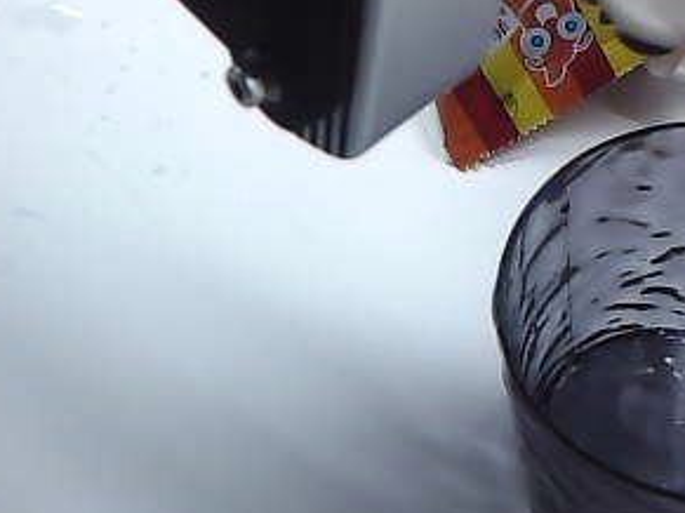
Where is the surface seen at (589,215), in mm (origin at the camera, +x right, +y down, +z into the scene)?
(52, -9, 222)

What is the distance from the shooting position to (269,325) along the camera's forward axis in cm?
31.1

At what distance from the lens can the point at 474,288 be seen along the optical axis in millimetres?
304

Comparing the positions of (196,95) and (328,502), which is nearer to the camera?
(328,502)

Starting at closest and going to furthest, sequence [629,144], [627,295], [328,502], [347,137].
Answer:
[347,137]
[629,144]
[627,295]
[328,502]

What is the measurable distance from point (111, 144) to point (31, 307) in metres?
0.060

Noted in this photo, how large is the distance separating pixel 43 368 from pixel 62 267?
3.3cm

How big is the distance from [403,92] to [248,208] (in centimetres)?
20.8

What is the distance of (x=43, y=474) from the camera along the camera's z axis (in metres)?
0.302

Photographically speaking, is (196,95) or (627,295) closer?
(627,295)

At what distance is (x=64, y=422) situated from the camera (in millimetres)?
309

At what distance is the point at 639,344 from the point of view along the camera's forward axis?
0.274 meters

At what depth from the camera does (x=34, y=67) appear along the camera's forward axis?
1.232 ft

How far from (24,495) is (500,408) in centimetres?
13.3

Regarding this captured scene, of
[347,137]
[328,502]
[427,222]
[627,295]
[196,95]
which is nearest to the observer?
[347,137]

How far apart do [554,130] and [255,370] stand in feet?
0.379

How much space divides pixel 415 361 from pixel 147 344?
0.079m

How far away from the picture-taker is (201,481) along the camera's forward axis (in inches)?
11.53

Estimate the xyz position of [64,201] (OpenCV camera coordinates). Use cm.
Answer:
(-8.8, -1.8, 34.6)

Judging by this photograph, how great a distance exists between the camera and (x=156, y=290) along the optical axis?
0.324m

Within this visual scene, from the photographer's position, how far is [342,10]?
0.376 feet

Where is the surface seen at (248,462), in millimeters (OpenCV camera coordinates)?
(-25, 56, 292)

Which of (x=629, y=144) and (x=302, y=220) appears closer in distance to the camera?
(x=629, y=144)
